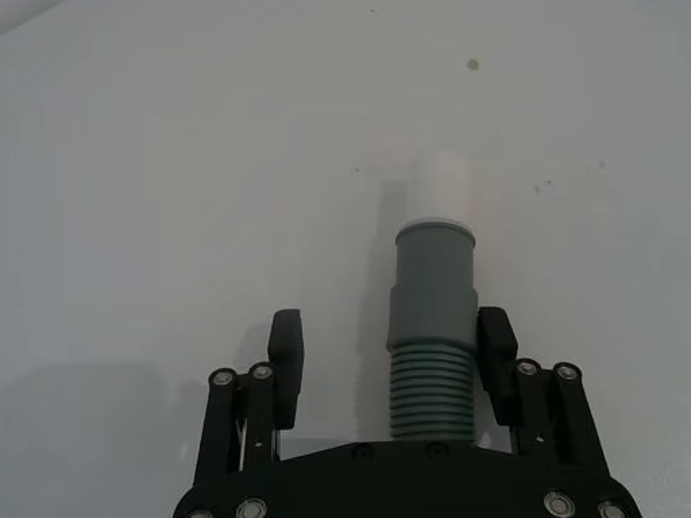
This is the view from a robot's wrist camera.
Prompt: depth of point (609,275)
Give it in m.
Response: 0.201 m

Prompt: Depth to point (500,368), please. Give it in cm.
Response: 15.1 cm

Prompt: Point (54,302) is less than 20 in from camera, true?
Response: yes

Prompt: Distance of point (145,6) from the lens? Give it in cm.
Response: 28.0 cm

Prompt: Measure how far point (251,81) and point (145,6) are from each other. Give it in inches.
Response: 3.2 in

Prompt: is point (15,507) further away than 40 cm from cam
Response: no

